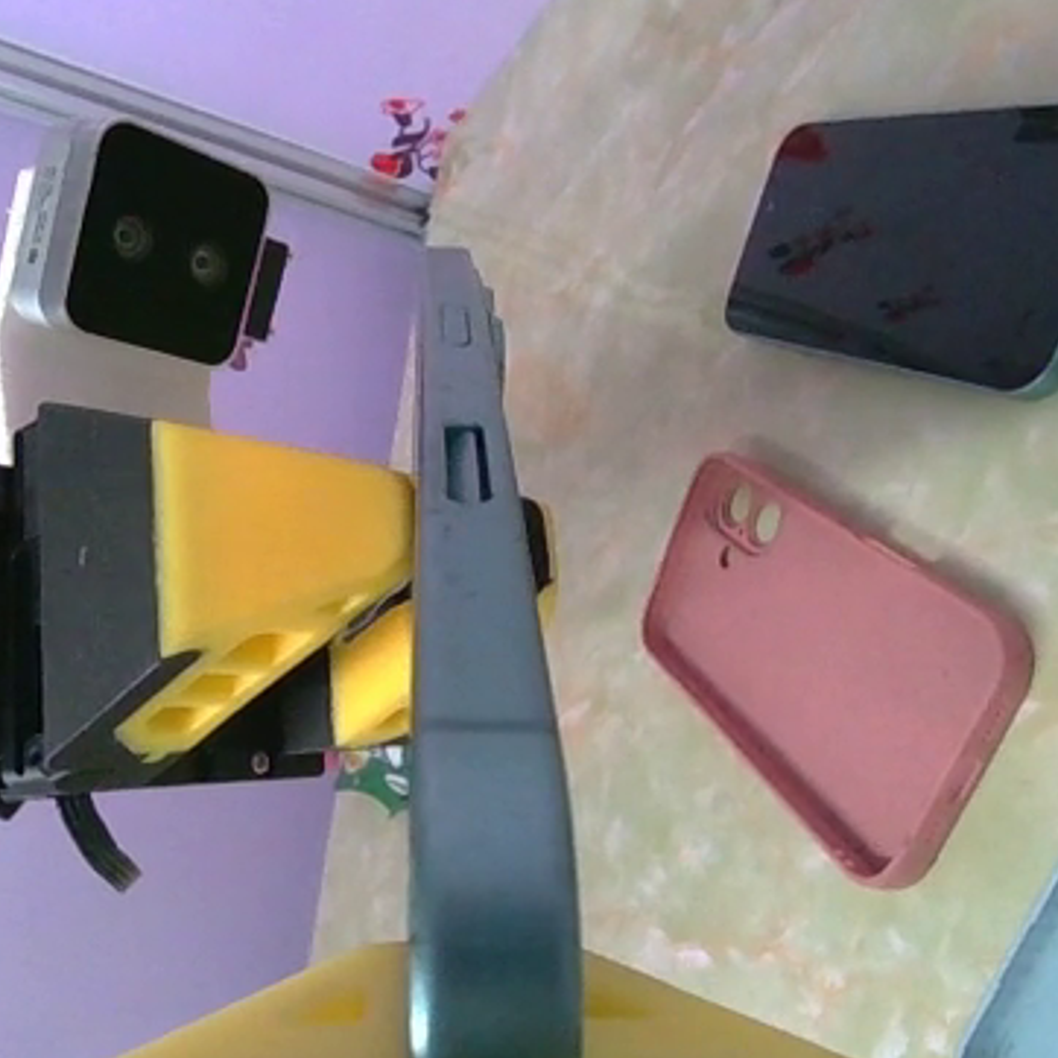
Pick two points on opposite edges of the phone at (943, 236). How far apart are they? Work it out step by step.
Actual span: about 7.0 cm
Edge pixels: (913, 370), (972, 113)
Span in the image = sqrt((972 - 913)^2 + (370 - 113)^2) = 264 px
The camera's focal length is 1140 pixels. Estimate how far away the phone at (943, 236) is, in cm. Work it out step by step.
Depth = focal length * actual span / span in the image = 1140 * 7.0 / 264 = 30.2 cm
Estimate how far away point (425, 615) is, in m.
0.07
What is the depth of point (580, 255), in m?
0.55
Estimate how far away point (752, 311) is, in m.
0.38
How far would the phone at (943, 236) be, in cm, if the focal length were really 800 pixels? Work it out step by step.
Depth = focal length * actual span / span in the image = 800 * 7.0 / 264 = 21.2 cm
